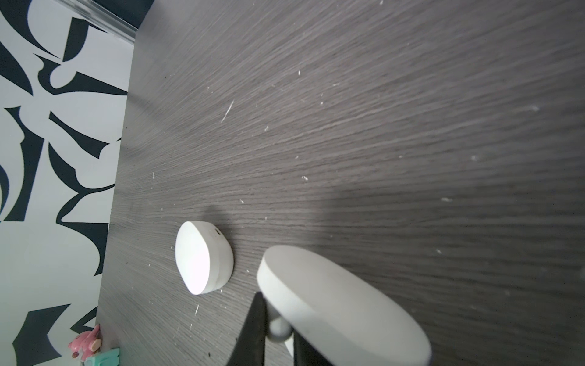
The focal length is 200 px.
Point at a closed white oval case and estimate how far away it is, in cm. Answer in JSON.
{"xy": [202, 256], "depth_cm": 14.7}
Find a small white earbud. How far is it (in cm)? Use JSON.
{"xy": [278, 328], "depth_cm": 7.6}
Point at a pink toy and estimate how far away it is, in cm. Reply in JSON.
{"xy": [85, 345], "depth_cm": 36.7}
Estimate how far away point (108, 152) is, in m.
0.524
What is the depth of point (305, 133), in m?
0.133
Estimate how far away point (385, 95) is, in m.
0.103
